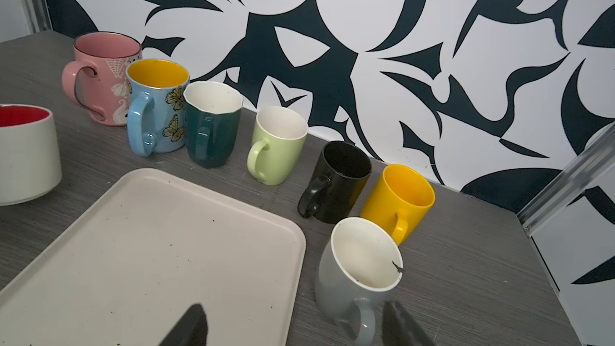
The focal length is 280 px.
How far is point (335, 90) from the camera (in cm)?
60.4
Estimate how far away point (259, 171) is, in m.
0.448
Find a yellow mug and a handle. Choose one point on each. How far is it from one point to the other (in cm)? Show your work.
Yellow mug: pixel (401, 203), depth: about 38.6 cm
Handle: pixel (140, 137), depth: about 38.1 cm
Gap in the image plane: about 36.2 cm
Depth gap = 38.6 - 38.1 = 0.5 cm
Distance = sqrt(gap in the image plane^2 + depth gap^2) = sqrt(36.2^2 + 0.5^2) = 36.2 cm
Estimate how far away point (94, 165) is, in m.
0.408
